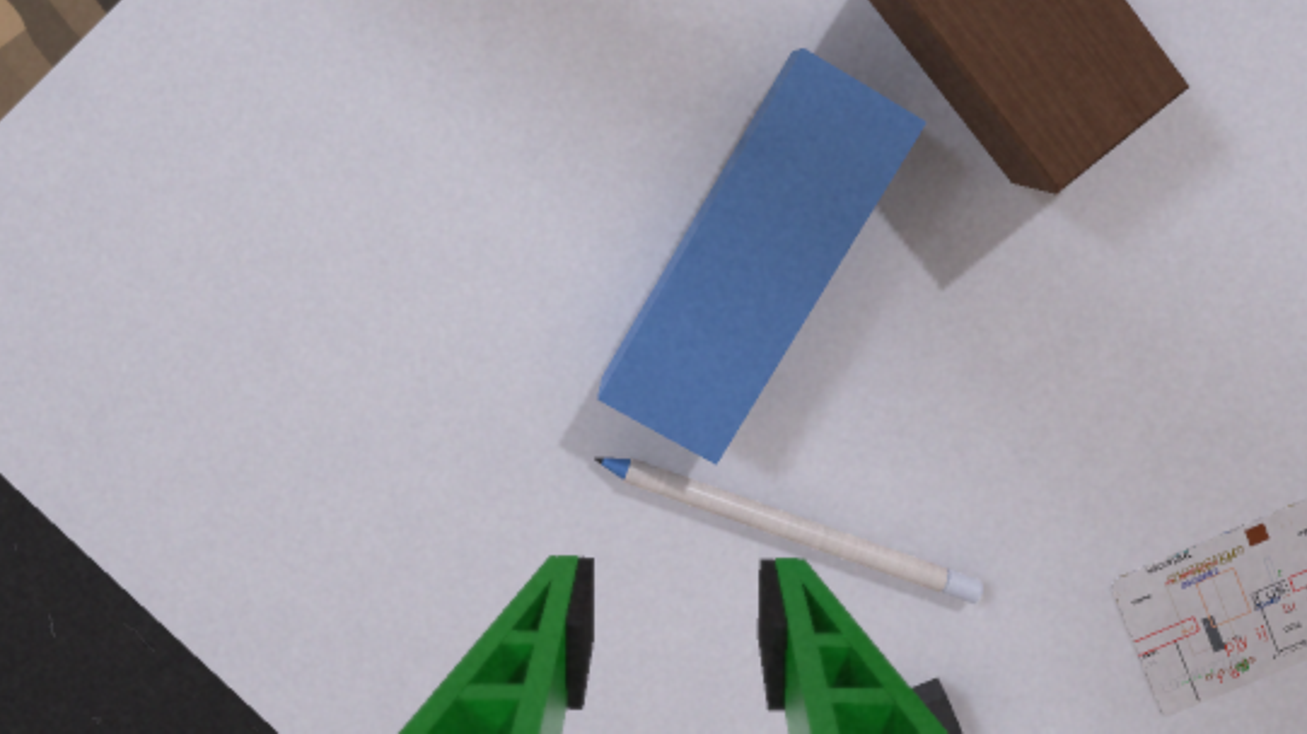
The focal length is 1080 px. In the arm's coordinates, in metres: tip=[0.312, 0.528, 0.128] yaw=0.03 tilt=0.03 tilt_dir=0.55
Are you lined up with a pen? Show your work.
Pen: pixel (796, 527)
Spot straight below the gripper: (666, 353)
Gap right in the picture: about 0.042 m
Gap up in the picture: about -0.060 m
Picture right, in the arm's axes = (cos(yaw), sin(yaw)) = (cos(0.03), sin(0.03)) = (1.000, 0.030)
Picture up, in the arm's axes = (-sin(yaw), cos(yaw)) = (-0.030, 1.000)
Move = gap right * picture right + gap up * picture up = 0.042 * (1.000, 0.030) + (-0.060) * (-0.030, 1.000) = (0.044, -0.059) m
New position = tip + move = (0.312, 0.528) + (0.044, -0.059) = (0.356, 0.469) m
Distance to move = sqrt(0.044^2 + (-0.059)^2) = 0.074 m
Lined up (within 0.02 m)? 0.074 >= 0.02, so no
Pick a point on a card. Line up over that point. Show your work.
Card: pixel (1259, 597)
Spot straight below the gripper: (666, 353)
Gap right in the picture: about 0.196 m
Gap up in the picture: about -0.087 m
Picture right, in the arm's axes = (cos(yaw), sin(yaw)) = (cos(0.03), sin(0.03)) = (1.000, 0.030)
Picture up, in the arm's axes = (-sin(yaw), cos(yaw)) = (-0.030, 1.000)
Move = gap right * picture right + gap up * picture up = 0.196 * (1.000, 0.030) + (-0.087) * (-0.030, 1.000) = (0.199, -0.081) m
New position = tip + move = (0.312, 0.528) + (0.199, -0.081) = (0.511, 0.447) m
Distance to move = sqrt(0.199^2 + (-0.081)^2) = 0.215 m
Lined up already (within 0.02 m)? 0.215 >= 0.02, so no
